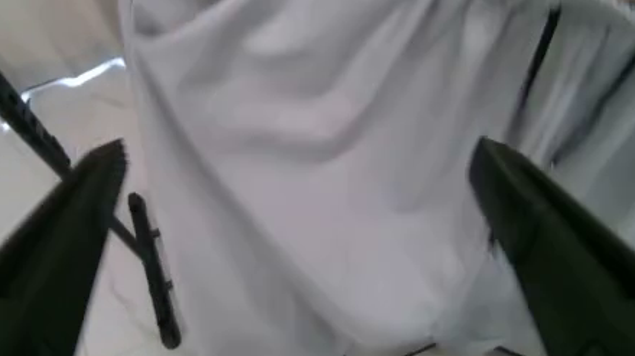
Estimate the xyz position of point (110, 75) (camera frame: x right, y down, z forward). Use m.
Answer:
(-0.647, -0.320, 1.400)

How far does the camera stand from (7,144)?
4.143 ft

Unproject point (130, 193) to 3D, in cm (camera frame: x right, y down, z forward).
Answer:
(-47.2, 4.2, 114.3)

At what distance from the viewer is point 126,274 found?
3.565ft

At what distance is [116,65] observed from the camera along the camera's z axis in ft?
4.623

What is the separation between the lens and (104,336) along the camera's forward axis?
101.5cm

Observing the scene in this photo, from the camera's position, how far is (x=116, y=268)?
1.093m

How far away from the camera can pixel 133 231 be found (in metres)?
1.115

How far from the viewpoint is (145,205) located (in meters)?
1.169

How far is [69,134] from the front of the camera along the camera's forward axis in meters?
1.290

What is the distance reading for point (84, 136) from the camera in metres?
1.291

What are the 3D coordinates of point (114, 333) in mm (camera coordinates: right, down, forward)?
(-457, 353, 1018)
